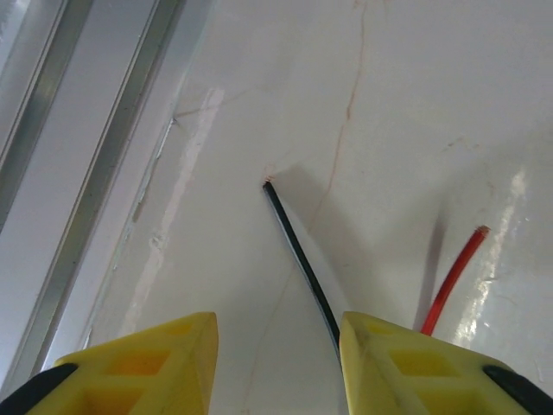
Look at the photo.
Query: Do we move right or left to line up with the metal rail at (60, 147)?
Result: left
Query: Find the gripper-frame vertical offset from the pointing axis to the metal rail at (60, 147). Use metres.
Result: up: 0.040
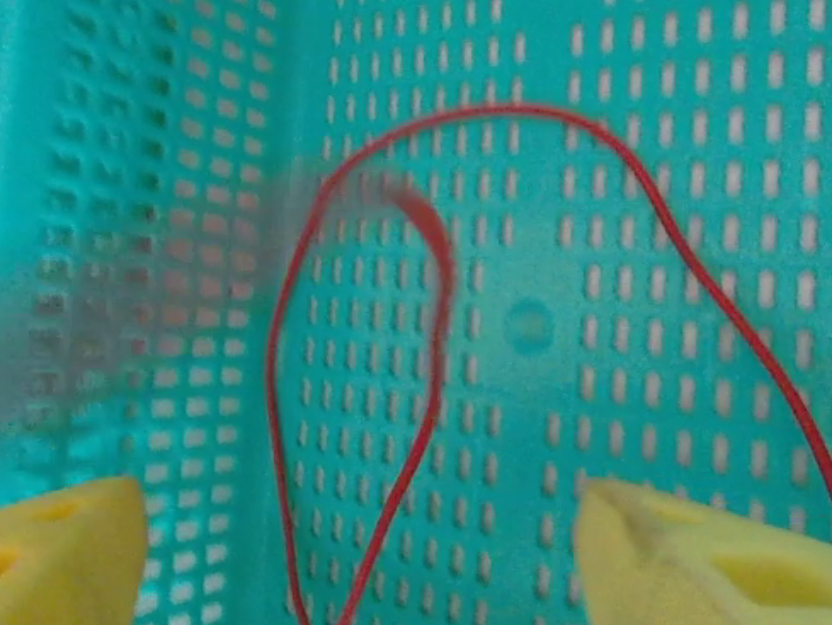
Query: Do we move right or left to line up with the rt basket at (628, 68)?
Result: right
Query: Find the gripper-frame vertical offset from the pointing axis to the rt basket at (628, 68). Use metres.
Result: up: 0.037
